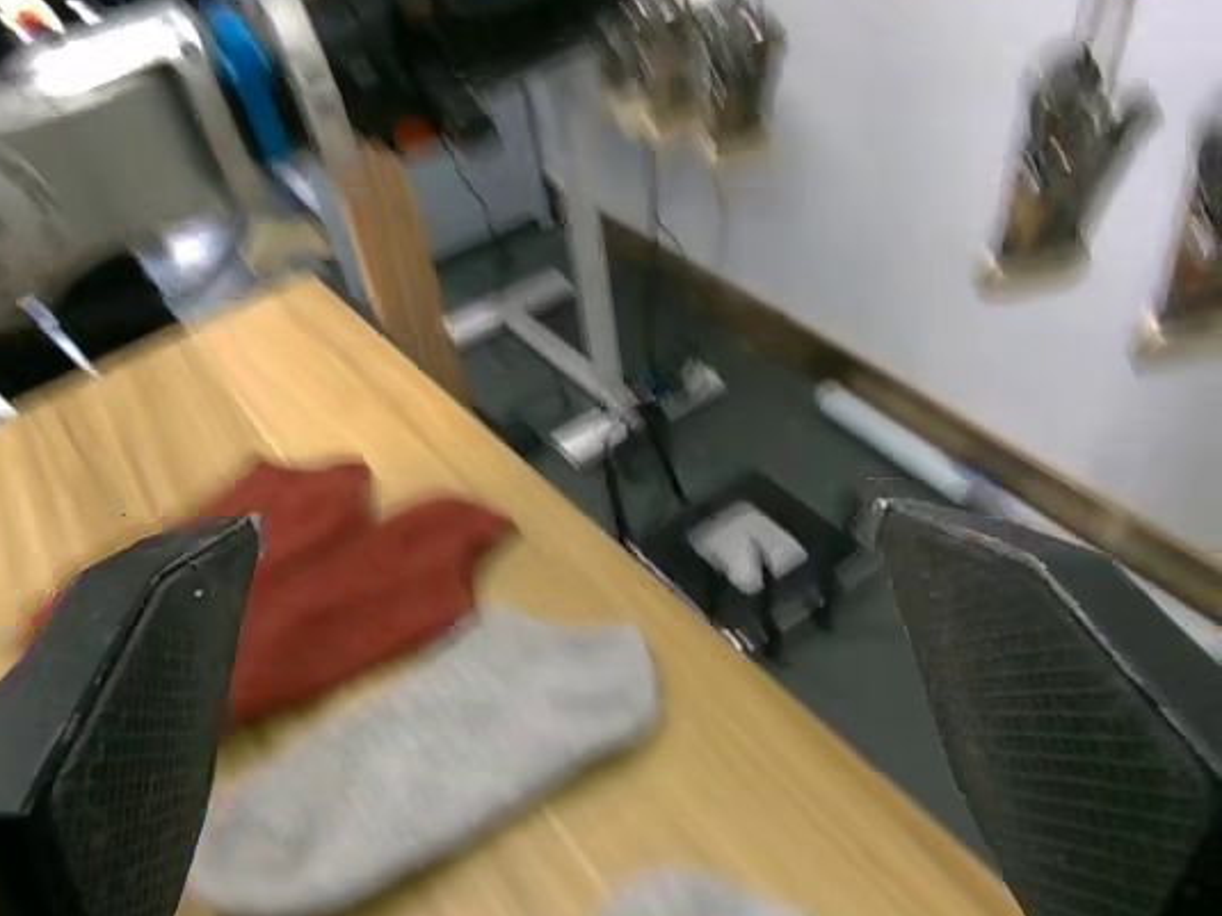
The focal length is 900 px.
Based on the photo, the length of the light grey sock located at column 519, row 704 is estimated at 18.8 cm.
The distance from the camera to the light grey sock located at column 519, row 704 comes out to 34.9 cm.
